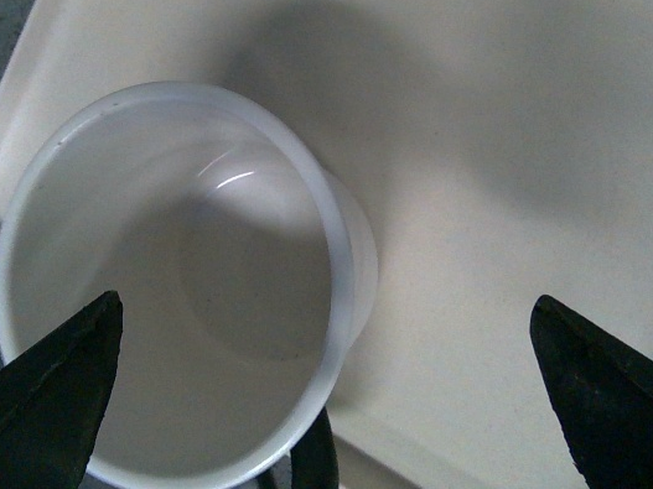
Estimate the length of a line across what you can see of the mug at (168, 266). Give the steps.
Actual size ≈ 9.0 cm
Opposite edges: (61, 127), (300, 437)
Size in the image = √((300 − 61)² + (437 − 127)²) = 391 px
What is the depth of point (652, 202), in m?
0.16
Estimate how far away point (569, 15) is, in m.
0.17
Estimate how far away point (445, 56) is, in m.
0.18
